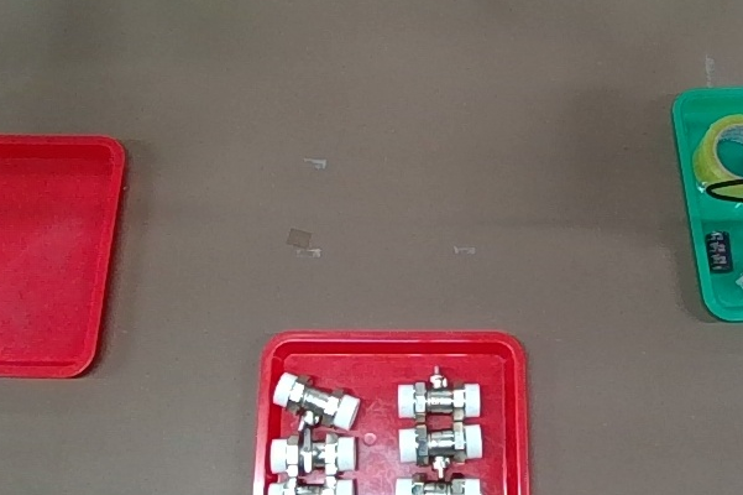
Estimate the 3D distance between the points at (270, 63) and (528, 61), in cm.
38.4
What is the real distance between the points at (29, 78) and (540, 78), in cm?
75.7
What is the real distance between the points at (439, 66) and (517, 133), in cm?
15.5
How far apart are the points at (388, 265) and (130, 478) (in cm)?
42.3
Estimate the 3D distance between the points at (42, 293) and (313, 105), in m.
0.451
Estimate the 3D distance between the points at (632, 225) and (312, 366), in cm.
47.7
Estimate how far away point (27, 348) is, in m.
1.059
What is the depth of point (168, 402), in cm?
104.0
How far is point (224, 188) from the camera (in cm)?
113.7
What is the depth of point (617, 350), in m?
1.059
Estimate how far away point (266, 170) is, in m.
1.144
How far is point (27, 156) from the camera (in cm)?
114.3
